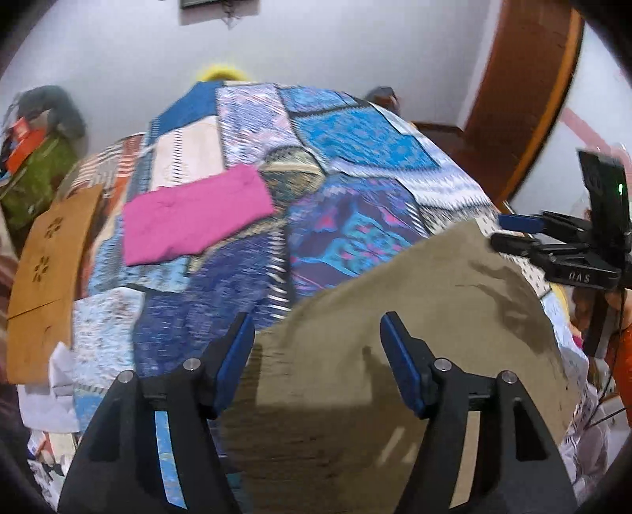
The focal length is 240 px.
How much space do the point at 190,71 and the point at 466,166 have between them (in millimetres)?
2018

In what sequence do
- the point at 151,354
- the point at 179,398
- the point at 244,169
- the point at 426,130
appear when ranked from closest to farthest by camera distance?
the point at 179,398 < the point at 151,354 < the point at 244,169 < the point at 426,130

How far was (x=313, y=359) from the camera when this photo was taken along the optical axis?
15.5cm

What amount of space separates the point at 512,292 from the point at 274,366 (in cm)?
29.1

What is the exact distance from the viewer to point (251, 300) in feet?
0.666

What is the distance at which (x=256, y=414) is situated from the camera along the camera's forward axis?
0.123 metres

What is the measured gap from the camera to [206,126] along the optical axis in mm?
464

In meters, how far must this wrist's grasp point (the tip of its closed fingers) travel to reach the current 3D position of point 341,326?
0.050

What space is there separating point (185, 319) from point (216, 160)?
1.159 ft

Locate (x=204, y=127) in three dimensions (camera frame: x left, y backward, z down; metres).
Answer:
(0.262, -0.464, -0.297)

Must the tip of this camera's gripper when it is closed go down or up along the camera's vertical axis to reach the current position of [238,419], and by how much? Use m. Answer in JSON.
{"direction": "down", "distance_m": 0.067}

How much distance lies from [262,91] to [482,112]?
83.00 inches

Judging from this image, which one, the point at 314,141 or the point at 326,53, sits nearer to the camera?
the point at 314,141

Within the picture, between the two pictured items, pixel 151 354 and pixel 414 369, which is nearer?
pixel 414 369

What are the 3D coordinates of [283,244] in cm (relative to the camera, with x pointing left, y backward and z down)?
(3.4, -24.6, -1.1)

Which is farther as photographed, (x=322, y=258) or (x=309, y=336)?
(x=322, y=258)

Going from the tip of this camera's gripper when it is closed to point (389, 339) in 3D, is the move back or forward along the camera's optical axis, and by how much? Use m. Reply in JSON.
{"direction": "back", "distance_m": 0.028}

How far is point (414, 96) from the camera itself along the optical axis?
5.020ft

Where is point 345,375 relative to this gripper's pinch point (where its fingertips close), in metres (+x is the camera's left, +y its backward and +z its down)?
(-0.020, -0.020, 0.047)

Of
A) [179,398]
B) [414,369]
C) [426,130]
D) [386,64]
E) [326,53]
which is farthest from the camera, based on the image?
[426,130]

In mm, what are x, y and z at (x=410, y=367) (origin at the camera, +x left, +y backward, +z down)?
(-35, -78, 42)

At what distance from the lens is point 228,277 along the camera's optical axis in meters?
0.228

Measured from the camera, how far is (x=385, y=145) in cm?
46.1

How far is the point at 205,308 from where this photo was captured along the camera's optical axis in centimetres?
21.4

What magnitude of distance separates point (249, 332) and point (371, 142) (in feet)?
1.545

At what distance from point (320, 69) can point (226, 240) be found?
4.653 feet

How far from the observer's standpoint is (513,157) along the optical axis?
141.7 cm
